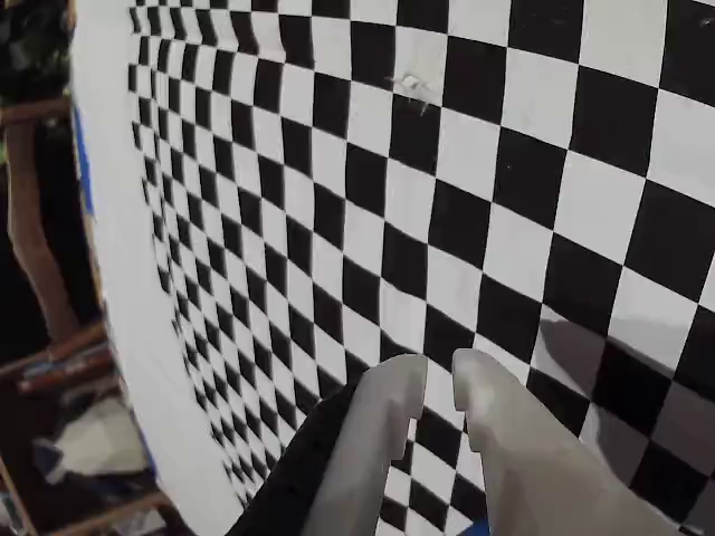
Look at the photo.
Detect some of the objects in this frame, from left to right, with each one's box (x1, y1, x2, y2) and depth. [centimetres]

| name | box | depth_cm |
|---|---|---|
| wooden shelf | [0, 96, 70, 127] | 68.5 |
| wooden shelf | [0, 319, 106, 380] | 73.9 |
| white cloth | [55, 398, 147, 476] | 116.2 |
| checkered sheet | [127, 0, 715, 535] | 20.4 |

